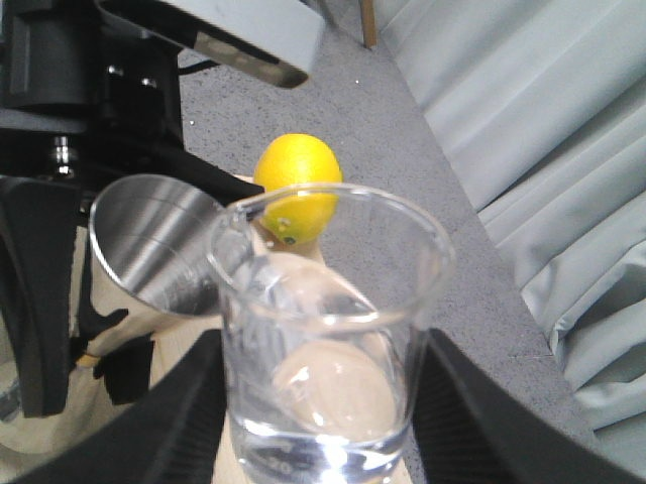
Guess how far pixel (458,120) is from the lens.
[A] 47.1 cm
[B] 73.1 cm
[B] 73.1 cm
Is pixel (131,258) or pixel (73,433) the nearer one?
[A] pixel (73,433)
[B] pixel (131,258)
[B] pixel (131,258)
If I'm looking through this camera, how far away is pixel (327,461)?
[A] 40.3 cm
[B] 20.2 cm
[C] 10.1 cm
[C] 10.1 cm
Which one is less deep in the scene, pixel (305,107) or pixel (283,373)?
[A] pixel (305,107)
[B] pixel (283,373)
[B] pixel (283,373)
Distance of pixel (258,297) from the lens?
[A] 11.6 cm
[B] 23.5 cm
[A] 11.6 cm
